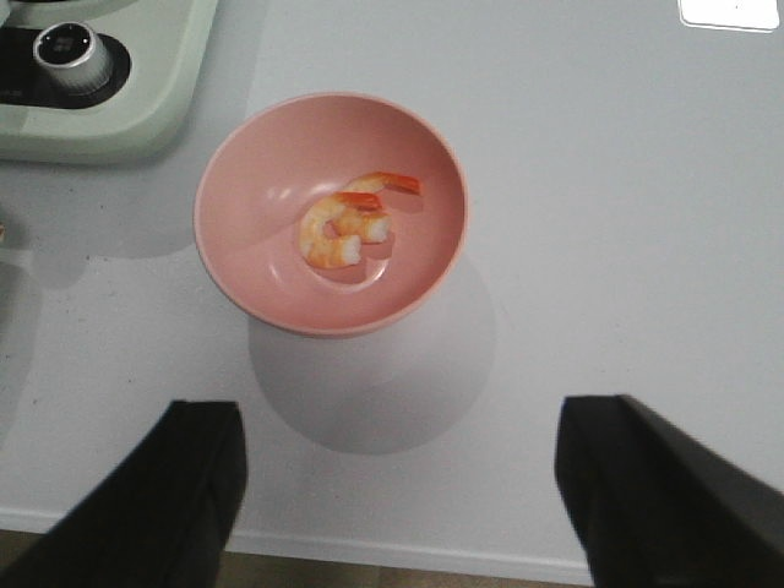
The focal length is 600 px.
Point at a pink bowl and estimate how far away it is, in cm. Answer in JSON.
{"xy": [292, 153], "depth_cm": 33.3}
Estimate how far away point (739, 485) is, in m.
0.081
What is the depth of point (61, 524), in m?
0.078
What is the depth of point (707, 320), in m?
0.332
